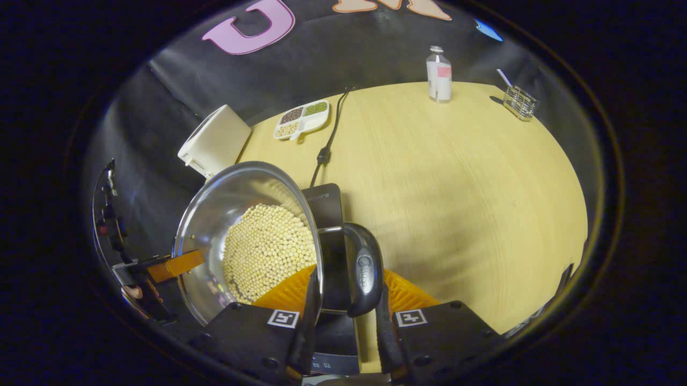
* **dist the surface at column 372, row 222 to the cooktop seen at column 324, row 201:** 7.7 cm
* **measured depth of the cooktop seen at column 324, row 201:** 22.6 cm
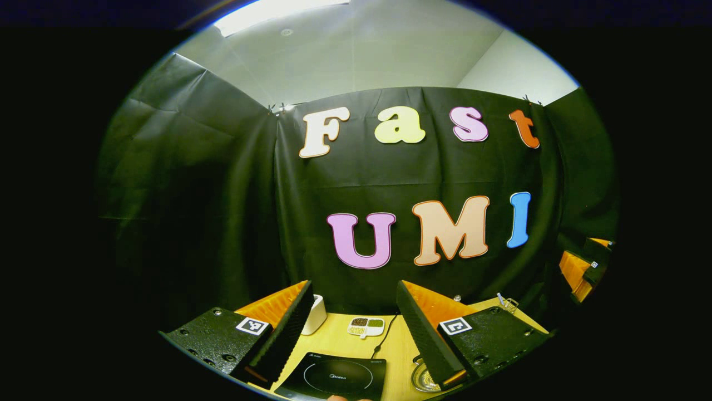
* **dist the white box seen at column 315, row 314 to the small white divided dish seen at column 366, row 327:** 22.5 cm
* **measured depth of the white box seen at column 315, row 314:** 59.1 cm
